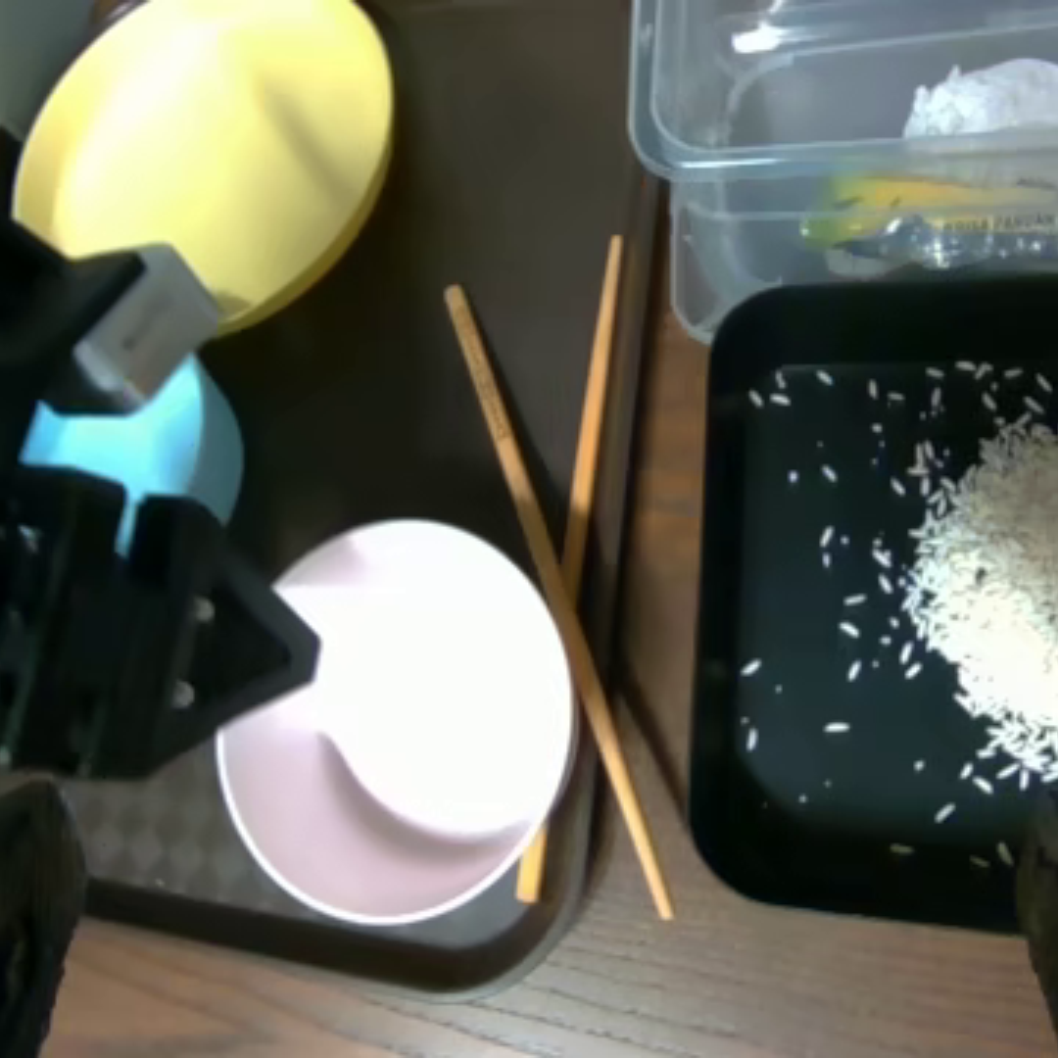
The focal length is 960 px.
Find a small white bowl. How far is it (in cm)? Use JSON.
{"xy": [392, 774], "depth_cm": 33.0}
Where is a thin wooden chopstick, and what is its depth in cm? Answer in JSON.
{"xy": [459, 307], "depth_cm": 36.9}
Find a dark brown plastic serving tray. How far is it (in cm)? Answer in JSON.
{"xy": [518, 186], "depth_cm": 38.2}
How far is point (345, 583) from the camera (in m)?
0.317
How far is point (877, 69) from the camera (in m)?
0.355
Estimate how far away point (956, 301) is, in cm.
30.1
